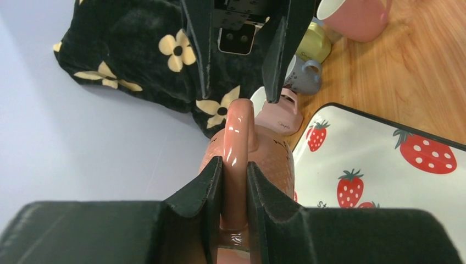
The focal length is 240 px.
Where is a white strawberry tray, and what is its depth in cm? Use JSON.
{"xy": [371, 163], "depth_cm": 33.8}
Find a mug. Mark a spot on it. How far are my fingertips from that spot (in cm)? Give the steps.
Where the fingertips would meet: pixel (235, 164), depth ~ 14.9 cm
Mug: pixel (356, 17), depth ~ 39.4 cm
Ahead = object depth - fingertip depth = 39.4 - 14.9 = 24.5 cm
Right of the fingertips ~ 20.1 cm
Down from the fingertips ~ -21.4 cm
Straight-line distance = sqrt(ahead**2 + right**2 + down**2) = sqrt(24.5**2 + 20.1**2 + (-21.4)**2) = 38.2 cm
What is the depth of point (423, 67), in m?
0.326
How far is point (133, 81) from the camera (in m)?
0.646
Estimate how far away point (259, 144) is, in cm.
17.9
